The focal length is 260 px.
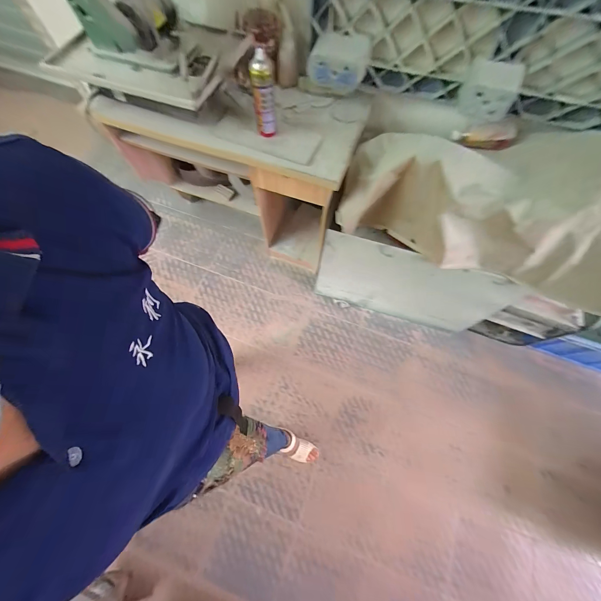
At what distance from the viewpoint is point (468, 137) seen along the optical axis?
35.80 inches

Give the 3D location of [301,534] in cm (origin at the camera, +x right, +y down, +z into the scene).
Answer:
(0.5, 97.1, 107.7)

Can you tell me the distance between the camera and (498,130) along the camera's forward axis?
2.895ft

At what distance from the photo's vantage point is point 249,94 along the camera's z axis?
1.021m

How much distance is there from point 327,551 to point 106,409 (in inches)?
52.06

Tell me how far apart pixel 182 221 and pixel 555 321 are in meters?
2.029

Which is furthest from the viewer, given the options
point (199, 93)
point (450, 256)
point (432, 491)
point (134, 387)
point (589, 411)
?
point (589, 411)

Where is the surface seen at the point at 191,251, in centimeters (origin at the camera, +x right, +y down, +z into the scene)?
(-67.0, -30.2, 160.1)

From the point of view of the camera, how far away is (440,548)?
1048 mm

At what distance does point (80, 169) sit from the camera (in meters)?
0.196

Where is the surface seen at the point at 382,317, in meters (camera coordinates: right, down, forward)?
(0.454, 0.095, 1.437)

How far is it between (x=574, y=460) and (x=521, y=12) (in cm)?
176.3

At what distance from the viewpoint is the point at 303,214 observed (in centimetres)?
159.9

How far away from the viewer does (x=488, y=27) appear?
2.414 feet

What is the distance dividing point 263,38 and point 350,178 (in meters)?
0.591

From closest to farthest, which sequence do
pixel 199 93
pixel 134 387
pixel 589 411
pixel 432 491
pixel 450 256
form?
pixel 134 387 < pixel 199 93 < pixel 450 256 < pixel 432 491 < pixel 589 411

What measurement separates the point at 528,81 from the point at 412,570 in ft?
5.895

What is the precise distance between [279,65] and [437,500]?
1.835m

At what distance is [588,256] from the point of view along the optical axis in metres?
0.810

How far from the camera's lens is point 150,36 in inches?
30.89

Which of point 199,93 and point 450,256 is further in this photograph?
point 450,256

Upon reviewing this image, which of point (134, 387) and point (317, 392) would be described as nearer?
point (134, 387)

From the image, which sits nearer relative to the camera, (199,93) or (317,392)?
(199,93)
